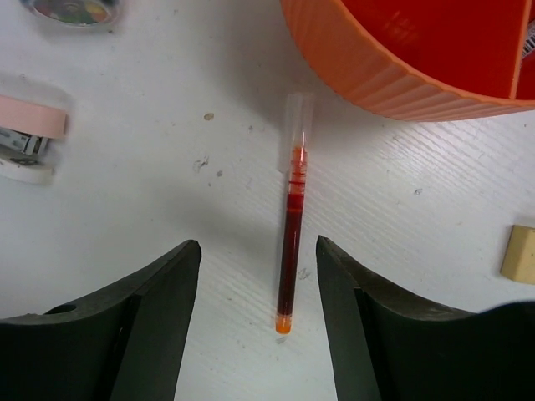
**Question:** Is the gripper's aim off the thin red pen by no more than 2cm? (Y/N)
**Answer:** N

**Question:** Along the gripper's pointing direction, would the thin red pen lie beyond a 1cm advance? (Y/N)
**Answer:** Y

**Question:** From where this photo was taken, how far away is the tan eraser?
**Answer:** 19.1cm

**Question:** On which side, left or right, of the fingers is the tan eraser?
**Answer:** Right

